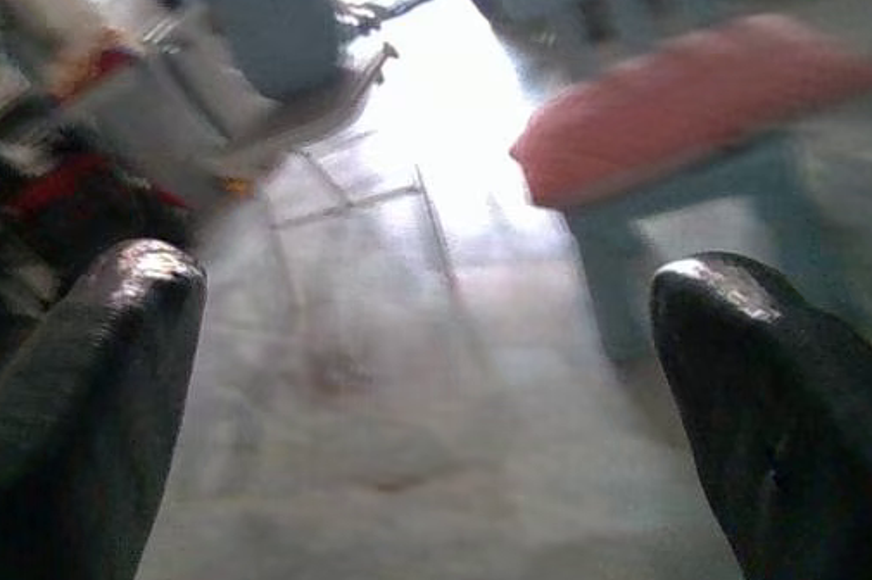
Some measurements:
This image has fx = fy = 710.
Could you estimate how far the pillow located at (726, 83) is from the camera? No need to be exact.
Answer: 86 centimetres
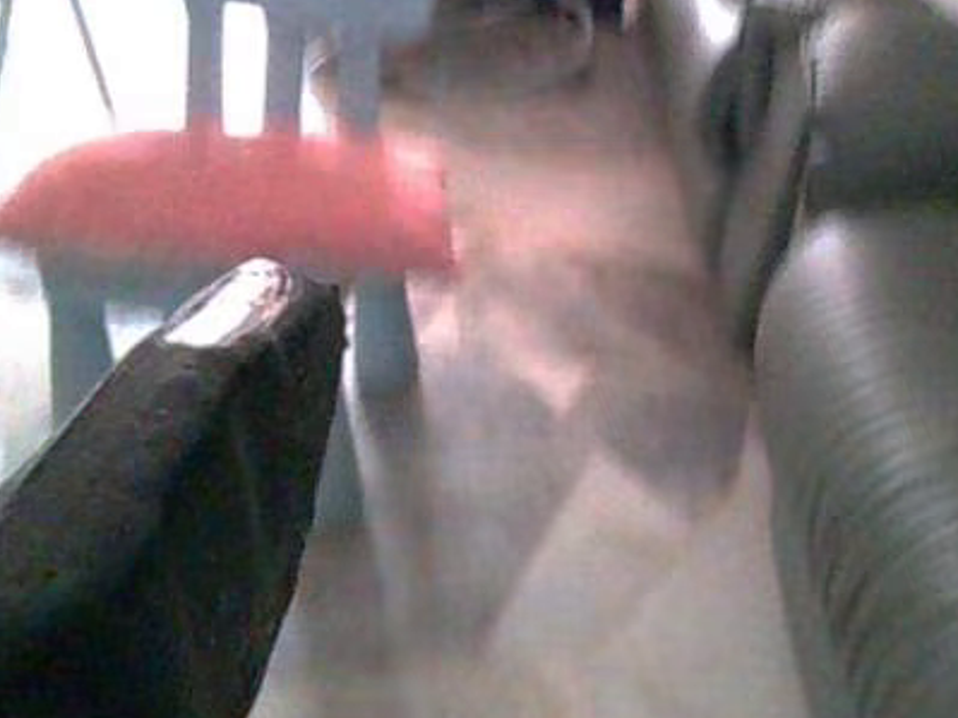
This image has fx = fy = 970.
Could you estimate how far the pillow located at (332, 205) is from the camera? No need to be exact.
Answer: 94 centimetres
